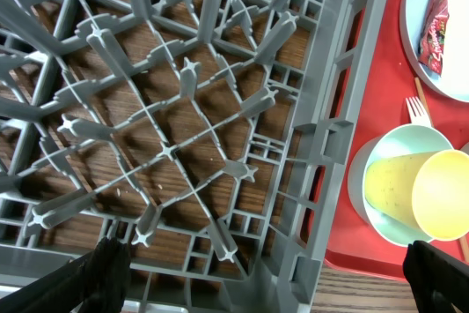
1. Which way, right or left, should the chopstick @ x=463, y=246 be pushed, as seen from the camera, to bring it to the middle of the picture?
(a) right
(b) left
b
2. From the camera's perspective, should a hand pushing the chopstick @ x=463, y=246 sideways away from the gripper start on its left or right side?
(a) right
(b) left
b
